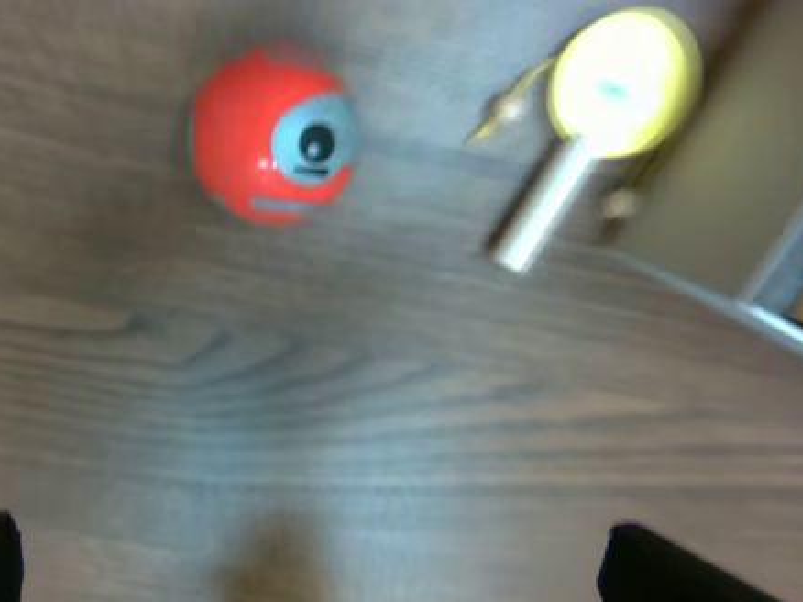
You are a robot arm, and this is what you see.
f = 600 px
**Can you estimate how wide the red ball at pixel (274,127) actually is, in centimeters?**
5.3 centimeters

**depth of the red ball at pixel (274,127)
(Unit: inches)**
7.0 inches

